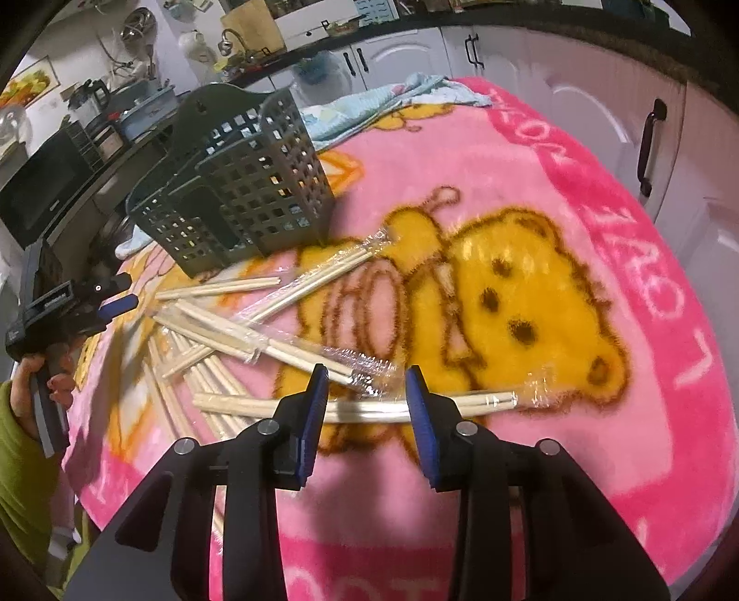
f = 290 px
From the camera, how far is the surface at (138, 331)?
259 millimeters

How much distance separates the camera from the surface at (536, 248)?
161 millimeters

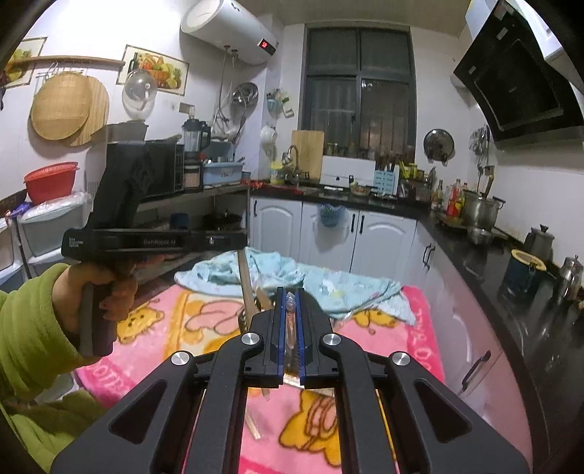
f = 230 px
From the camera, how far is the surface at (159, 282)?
1028 millimeters

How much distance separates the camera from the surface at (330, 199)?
1516 millimeters

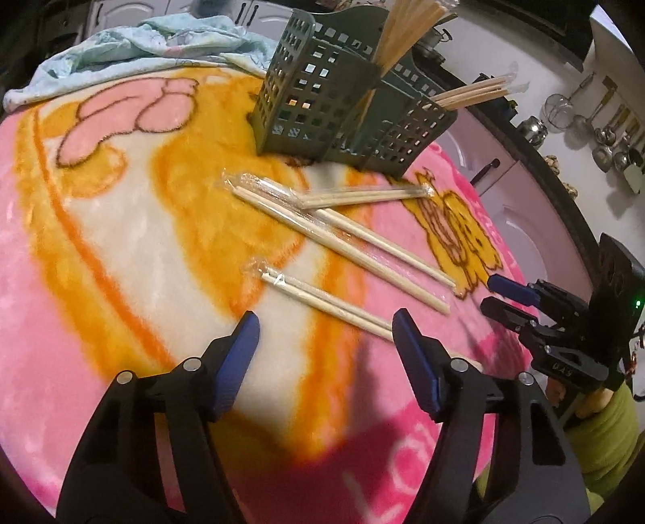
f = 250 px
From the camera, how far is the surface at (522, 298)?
180 millimeters

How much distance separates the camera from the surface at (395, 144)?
228 millimeters

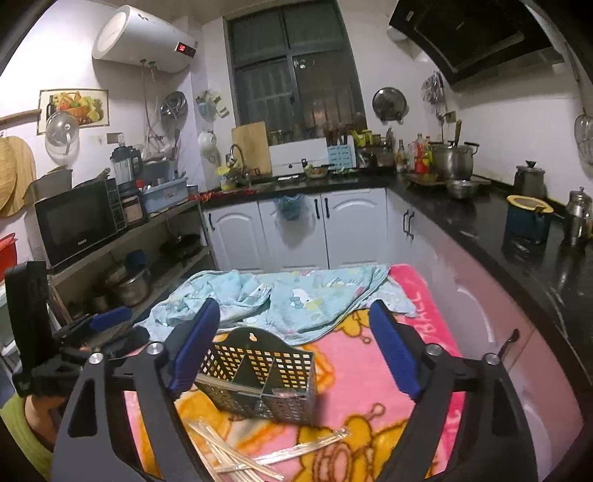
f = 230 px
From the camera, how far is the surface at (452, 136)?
1142 millimeters

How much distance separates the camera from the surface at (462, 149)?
747 millimeters

